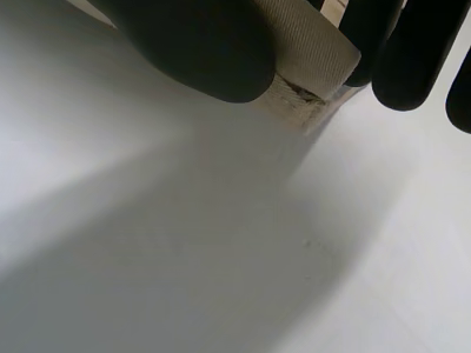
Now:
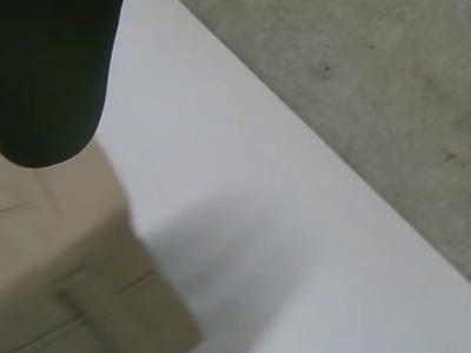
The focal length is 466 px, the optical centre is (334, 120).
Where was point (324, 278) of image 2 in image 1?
out of view
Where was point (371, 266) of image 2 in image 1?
out of view
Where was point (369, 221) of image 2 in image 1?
out of view
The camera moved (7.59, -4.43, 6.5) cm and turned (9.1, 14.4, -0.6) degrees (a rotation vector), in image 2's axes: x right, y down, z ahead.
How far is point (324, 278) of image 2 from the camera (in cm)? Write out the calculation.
Same point in image 1: out of view, so can't triangulate
Estimated depth ≈ 39.2 cm
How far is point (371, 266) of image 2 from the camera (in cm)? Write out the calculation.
Same point in image 1: out of view, so can't triangulate
Estimated depth ≈ 46.4 cm
